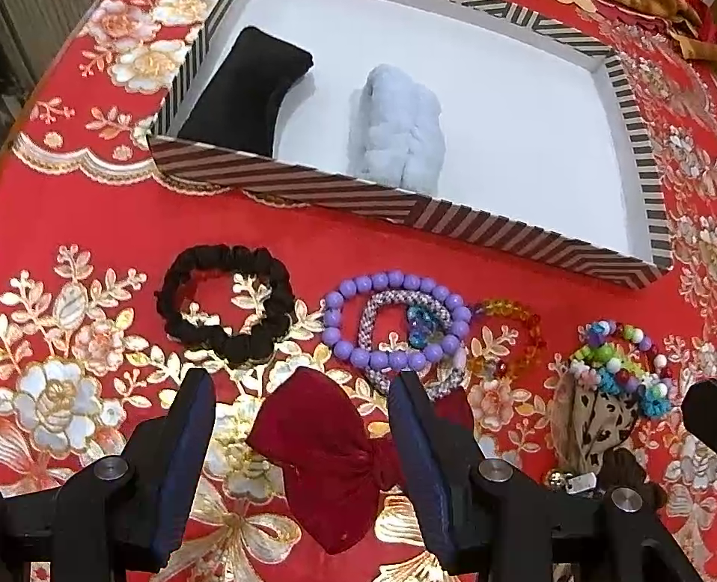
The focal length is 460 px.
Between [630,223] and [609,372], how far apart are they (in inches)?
4.97

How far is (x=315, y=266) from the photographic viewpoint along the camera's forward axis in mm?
246

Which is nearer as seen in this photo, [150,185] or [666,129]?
[150,185]

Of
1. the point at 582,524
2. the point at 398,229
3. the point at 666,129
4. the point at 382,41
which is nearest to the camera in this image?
the point at 582,524

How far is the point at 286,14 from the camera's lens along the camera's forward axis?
1.030 feet

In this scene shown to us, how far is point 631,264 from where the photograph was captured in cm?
25.3

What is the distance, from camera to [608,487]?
0.716 ft

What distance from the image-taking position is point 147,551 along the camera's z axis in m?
0.061

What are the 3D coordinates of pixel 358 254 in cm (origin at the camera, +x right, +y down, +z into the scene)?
(0.0, -2.0, 25.4)

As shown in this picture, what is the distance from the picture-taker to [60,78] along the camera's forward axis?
244mm

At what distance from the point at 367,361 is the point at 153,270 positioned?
12.2cm

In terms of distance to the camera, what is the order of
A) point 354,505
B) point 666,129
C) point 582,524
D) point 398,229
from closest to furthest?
point 582,524
point 354,505
point 398,229
point 666,129

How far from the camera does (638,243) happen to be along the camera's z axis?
0.288 m

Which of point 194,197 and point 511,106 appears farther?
point 511,106

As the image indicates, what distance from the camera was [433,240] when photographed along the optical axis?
26.6 centimetres

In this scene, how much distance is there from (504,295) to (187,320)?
17.8 centimetres

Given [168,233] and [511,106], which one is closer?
[168,233]

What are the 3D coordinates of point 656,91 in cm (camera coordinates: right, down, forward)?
(33.7, -21.1, 39.7)

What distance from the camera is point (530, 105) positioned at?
1.069 ft

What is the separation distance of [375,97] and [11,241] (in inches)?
9.00

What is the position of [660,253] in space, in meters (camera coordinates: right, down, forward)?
(0.206, -0.023, 0.264)

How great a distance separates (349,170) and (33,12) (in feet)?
3.544

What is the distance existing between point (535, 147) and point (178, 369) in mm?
278
